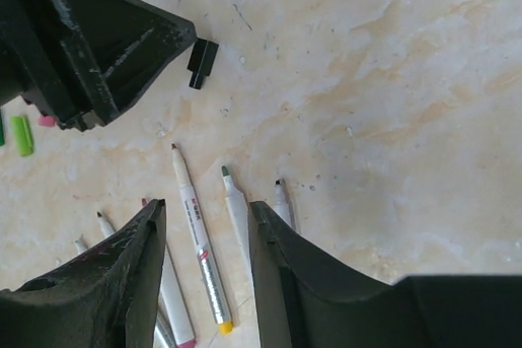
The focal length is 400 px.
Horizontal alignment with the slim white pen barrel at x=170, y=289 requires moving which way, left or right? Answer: Left.
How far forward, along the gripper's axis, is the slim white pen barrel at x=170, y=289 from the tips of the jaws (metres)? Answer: 0.028 m.
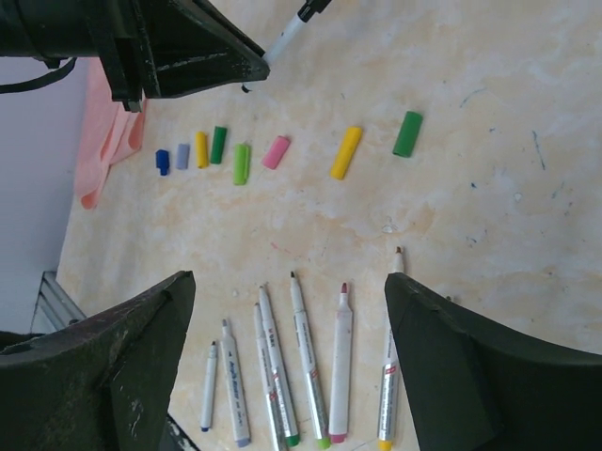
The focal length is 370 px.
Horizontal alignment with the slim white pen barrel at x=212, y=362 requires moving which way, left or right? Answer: Left.
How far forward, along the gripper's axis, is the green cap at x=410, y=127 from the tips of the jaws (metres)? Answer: 0.136 m.
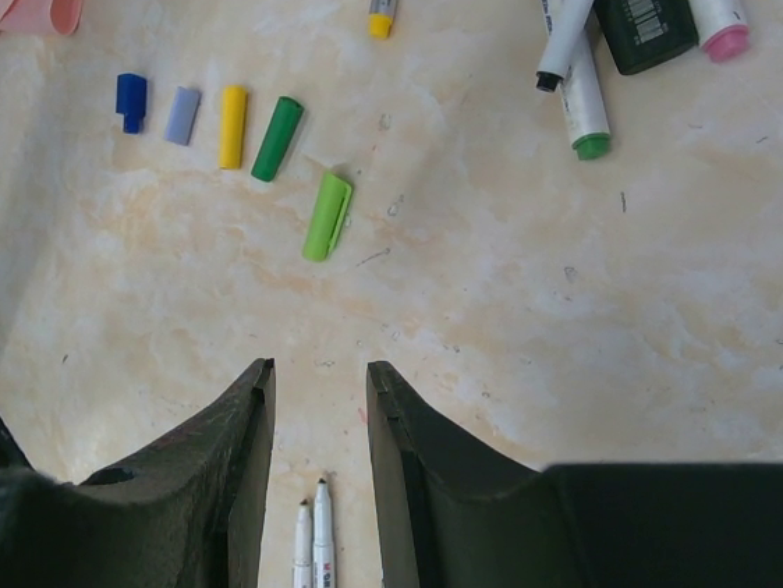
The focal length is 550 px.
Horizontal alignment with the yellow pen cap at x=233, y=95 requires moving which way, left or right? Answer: Left.
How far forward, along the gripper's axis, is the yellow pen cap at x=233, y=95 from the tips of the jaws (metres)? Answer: 0.178 m.
